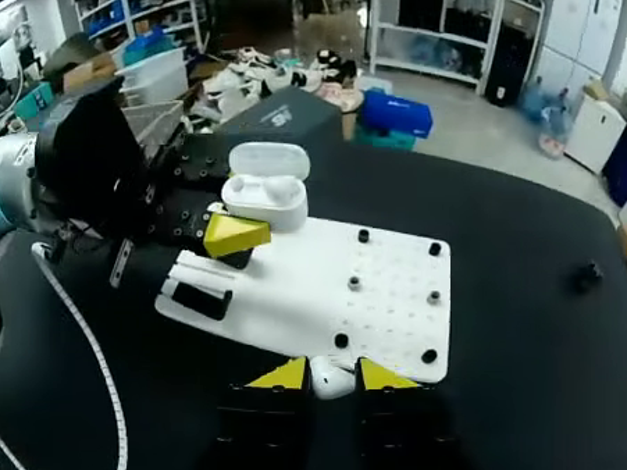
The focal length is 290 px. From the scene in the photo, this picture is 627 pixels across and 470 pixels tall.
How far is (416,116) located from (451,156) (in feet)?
2.19

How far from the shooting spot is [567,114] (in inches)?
58.78

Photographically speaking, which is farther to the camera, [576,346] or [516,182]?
[516,182]

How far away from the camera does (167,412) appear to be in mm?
213

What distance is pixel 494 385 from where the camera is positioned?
0.21 meters

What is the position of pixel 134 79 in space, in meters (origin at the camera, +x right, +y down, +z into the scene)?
(-1.040, -0.895, 1.282)

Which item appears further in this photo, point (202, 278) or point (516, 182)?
point (516, 182)

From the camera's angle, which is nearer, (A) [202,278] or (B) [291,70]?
(A) [202,278]

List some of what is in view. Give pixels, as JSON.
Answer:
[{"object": "white earbud", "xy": [332, 384]}]

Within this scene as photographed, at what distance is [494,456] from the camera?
0.17m

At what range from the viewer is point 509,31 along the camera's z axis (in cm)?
185.3

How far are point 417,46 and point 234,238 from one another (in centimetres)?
323.2

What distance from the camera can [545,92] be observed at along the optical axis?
1896mm

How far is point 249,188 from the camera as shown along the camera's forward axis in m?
0.17

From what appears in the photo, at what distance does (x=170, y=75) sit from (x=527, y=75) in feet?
10.36

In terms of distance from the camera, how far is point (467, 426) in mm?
193

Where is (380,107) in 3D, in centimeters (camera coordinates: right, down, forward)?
(30.1, -59.6, 125.1)

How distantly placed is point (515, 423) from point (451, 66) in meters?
3.25
